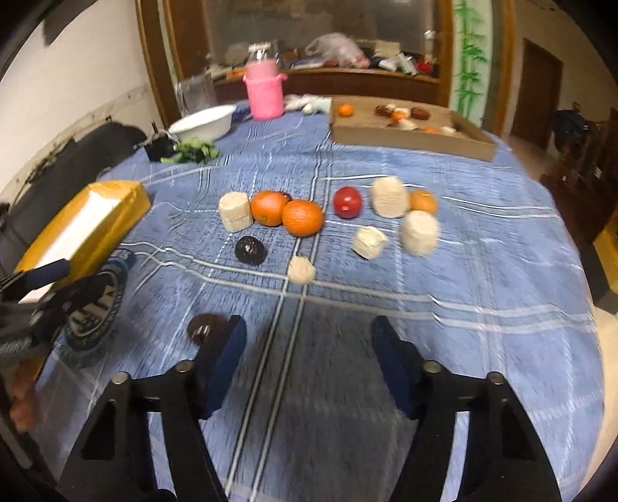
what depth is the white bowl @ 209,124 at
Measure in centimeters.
I'd estimate 37.1 cm.
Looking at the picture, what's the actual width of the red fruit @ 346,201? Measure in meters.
0.027 m wide.
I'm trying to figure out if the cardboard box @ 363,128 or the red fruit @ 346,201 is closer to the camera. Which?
the red fruit
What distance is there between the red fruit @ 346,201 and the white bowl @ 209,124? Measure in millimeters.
Around 338 mm.
